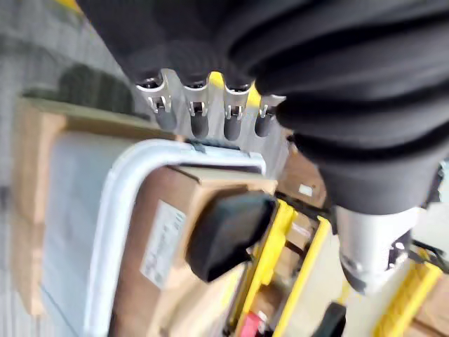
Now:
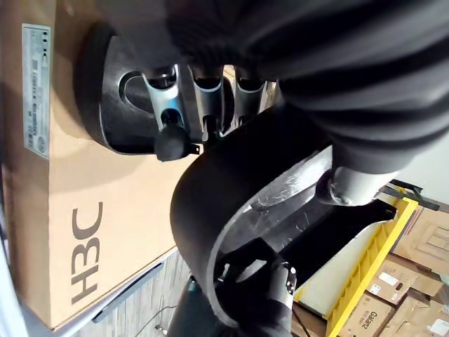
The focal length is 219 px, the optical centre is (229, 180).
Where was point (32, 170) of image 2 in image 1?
[138, 285]
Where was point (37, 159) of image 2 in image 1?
[144, 279]
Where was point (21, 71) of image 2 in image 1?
[144, 221]
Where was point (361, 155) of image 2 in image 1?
on the gripper
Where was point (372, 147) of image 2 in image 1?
on the gripper
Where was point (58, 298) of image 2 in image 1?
out of view
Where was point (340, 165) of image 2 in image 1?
on the gripper
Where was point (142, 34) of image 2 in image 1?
on the gripper
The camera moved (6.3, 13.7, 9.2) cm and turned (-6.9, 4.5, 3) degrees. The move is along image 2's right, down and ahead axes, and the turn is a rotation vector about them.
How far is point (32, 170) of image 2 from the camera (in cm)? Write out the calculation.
Match in image 1: (138, 285)
Lens distortion: small
With the camera's turn undone = (138, 285) rotated by (6.9, -4.5, -3) degrees = (127, 262)
Parallax in x = 127 - 32 = 95 px
Pixels from centre = 127 - 229 = -102 px
Depth = (focal length × move right - pixels from centre × move ahead) / parallax = (219 × 6.3 - (-102) × 9.2) / 95 = (1379.7 - (-938.4)) / 95 = 2318.1 / 95 = 24.4 cm
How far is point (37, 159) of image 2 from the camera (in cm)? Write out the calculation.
Match in image 1: (144, 279)
Lens distortion: small
With the camera's turn undone = (144, 279) rotated by (6.9, -4.5, -3) degrees = (133, 256)
Parallax in y = 256 - 159 = 97 px
Pixels from centre = 256 - 180 = 76 px
Depth = (focal length × move down - pixels from centre × move ahead) / parallax = (219 × 13.7 - 76 × 9.2) / 97 = (3000.3 - 699.2) / 97 = 2301.1 / 97 = 23.7 cm
